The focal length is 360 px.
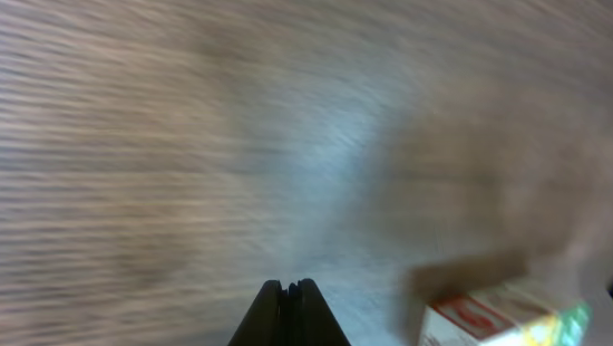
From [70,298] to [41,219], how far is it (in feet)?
0.081

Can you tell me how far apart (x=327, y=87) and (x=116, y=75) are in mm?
65

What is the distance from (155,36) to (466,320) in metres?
0.175

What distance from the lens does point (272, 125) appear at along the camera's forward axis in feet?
0.384

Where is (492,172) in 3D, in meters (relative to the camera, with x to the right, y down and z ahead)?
(0.091, 0.000, 0.180)

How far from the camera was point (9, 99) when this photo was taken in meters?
0.082

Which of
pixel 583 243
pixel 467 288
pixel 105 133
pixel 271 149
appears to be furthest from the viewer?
pixel 583 243

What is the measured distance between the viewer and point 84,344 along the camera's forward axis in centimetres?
10.3

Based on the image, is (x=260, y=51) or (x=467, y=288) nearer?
(x=260, y=51)

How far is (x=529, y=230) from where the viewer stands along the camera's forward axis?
20.9cm

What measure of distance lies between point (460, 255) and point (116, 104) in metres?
0.165

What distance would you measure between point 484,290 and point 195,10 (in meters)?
0.196

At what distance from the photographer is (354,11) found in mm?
123

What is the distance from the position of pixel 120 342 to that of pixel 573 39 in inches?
9.52

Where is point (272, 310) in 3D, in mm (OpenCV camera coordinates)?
(-7, 28, 74)

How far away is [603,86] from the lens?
213 mm

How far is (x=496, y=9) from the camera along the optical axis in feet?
0.511

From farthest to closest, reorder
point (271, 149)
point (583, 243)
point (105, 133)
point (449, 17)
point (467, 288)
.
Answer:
point (583, 243), point (467, 288), point (449, 17), point (271, 149), point (105, 133)

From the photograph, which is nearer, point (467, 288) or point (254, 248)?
point (254, 248)

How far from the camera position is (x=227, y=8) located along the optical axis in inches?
4.03

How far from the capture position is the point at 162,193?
0.105 metres

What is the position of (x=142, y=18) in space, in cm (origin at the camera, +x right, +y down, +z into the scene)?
(-4.3, -4.0, 9.2)

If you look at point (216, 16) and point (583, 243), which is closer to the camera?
point (216, 16)
